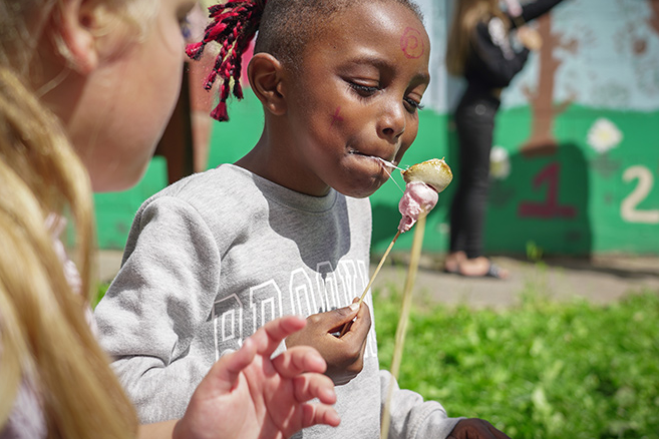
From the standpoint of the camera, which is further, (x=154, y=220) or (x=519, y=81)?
(x=519, y=81)

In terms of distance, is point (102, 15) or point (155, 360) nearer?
point (102, 15)

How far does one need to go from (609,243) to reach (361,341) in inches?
196

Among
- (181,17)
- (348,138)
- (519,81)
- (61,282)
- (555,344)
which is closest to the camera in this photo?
(61,282)

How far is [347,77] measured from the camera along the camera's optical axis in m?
1.29

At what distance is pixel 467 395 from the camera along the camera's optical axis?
8.89ft

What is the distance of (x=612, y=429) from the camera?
2.47m

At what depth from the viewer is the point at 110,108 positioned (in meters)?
0.97

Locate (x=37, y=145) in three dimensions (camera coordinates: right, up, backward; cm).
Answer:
(-36, 9, -85)

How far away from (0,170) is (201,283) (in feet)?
1.52

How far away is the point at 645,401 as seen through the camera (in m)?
2.68

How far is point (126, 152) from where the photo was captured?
1012mm

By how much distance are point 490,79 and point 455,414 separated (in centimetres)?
272

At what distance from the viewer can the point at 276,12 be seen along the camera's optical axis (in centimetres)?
141

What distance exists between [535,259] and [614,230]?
73 centimetres

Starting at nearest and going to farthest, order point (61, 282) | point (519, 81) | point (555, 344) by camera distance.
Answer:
point (61, 282) → point (555, 344) → point (519, 81)

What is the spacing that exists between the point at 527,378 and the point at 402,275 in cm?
154

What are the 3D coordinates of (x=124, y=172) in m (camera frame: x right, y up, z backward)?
(-0.31, 0.07, -1.04)

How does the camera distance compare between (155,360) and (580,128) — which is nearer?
(155,360)

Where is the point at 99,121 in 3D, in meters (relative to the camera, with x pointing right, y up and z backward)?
(-0.32, 0.14, -0.97)

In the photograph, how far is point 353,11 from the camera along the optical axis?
4.26 ft

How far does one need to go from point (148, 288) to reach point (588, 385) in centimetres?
225

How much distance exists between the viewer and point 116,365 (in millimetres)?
1116
